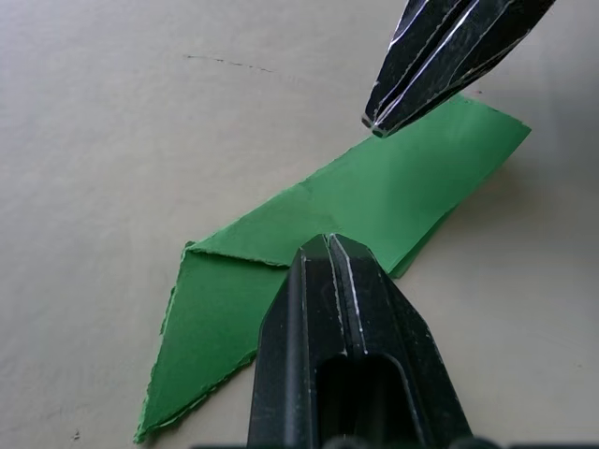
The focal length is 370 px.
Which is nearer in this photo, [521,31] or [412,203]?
[521,31]

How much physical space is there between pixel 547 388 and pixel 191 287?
3.92 inches

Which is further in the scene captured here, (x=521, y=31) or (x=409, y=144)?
(x=409, y=144)

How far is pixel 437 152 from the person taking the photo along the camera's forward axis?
0.427 ft

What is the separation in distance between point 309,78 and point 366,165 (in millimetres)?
41

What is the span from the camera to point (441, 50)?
0.294 ft

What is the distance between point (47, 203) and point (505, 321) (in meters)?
0.131

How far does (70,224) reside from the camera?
0.094m

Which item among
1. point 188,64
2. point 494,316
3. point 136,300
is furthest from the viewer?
point 188,64

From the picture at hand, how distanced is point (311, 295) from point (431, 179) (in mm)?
77

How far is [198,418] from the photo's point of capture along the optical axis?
0.081 m

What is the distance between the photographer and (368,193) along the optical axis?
0.382 feet

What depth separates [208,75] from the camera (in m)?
0.127

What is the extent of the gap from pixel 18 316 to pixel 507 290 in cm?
13.0

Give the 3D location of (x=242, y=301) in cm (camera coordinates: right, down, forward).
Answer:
(-1.4, 2.0, 9.2)

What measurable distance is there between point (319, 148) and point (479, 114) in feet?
0.221

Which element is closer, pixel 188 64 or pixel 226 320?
pixel 226 320

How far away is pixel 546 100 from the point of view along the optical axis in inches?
6.25

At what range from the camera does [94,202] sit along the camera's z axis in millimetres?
98

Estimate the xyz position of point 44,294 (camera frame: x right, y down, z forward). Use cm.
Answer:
(-5.9, 1.7, 8.5)

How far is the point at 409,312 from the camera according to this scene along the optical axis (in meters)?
0.067

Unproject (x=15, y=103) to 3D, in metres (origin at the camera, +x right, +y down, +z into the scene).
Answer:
(-0.084, -0.035, 0.108)

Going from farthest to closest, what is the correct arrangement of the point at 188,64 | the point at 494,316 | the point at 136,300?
the point at 188,64 > the point at 494,316 > the point at 136,300
